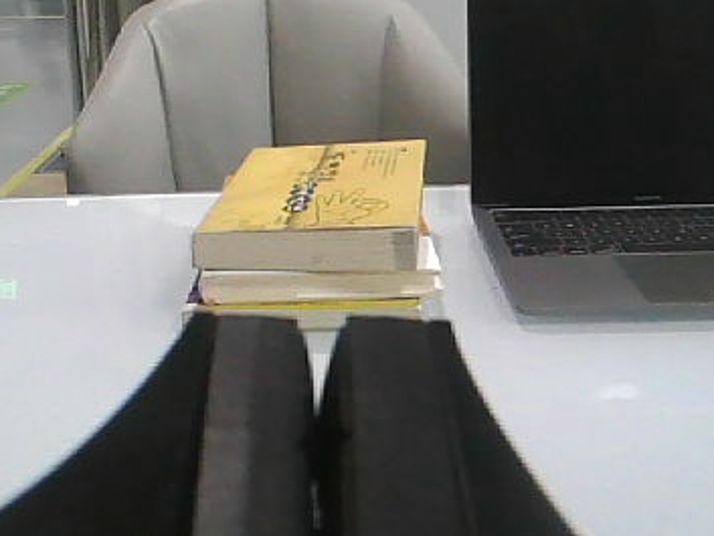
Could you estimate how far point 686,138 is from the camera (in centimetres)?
82.8

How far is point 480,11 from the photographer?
802 millimetres

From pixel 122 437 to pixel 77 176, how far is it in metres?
0.999

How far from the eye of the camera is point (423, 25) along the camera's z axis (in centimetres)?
118.5

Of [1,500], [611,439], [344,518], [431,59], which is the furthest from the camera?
[431,59]

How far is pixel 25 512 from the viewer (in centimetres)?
7.7

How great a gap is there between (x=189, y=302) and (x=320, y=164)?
17.6cm

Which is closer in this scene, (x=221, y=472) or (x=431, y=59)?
(x=221, y=472)

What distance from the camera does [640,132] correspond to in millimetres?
826

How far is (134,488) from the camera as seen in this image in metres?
0.081

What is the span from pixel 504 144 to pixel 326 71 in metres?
0.395

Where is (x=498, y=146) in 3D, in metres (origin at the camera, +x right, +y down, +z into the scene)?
(0.118, -0.101, 0.825)

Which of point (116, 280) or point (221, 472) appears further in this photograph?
point (116, 280)

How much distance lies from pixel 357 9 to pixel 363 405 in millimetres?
1132

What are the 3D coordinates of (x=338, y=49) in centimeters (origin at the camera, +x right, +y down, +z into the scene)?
(-2.1, -26.0, 116.2)

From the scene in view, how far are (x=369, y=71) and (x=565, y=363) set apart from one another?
2.104ft

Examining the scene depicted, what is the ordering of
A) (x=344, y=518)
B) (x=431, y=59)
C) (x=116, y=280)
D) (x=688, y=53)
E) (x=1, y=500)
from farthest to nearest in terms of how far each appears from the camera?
(x=431, y=59), (x=688, y=53), (x=116, y=280), (x=1, y=500), (x=344, y=518)

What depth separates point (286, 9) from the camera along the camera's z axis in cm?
118.3

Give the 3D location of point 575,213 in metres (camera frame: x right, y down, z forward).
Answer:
(0.178, -0.045, 0.815)

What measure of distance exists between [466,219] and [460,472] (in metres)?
0.754

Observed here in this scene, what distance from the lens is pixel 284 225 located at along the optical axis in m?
0.631

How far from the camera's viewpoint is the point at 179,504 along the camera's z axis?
0.080 m

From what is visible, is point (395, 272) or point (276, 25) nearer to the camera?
point (395, 272)
